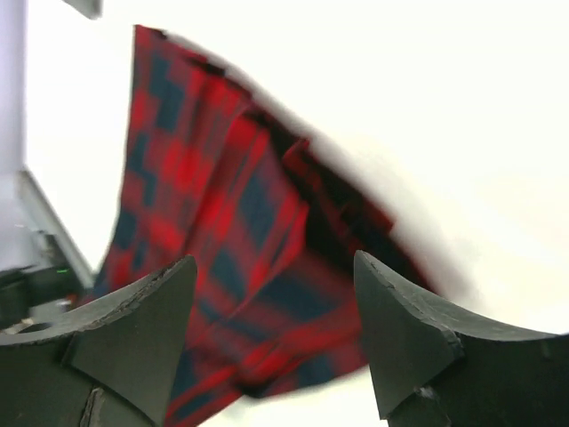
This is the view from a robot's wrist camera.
### Is the spot at pixel column 400, row 141 nearer the camera than the spot at pixel column 214, row 195 is?
A: Yes
B: No
A: Yes

### How far back from the lens is the spot at pixel column 514, row 100?
A: 86 millimetres
B: 41 millimetres
C: 182 millimetres
D: 19 millimetres
C: 182 millimetres

### Seen from the camera, which is farther off, the spot at pixel column 294, row 135 or the spot at pixel column 471, row 240?
A: the spot at pixel column 294, row 135
B: the spot at pixel column 471, row 240
A: the spot at pixel column 294, row 135

### Depth of the spot at pixel column 98, row 347 from the viewer?
A: 255 millimetres
B: 135 millimetres
C: 72 millimetres
D: 38 millimetres
C: 72 millimetres

### So how far away from us is the spot at pixel column 92, row 350 in this picture?
A: 70 millimetres
B: 37 millimetres
A: 70 millimetres

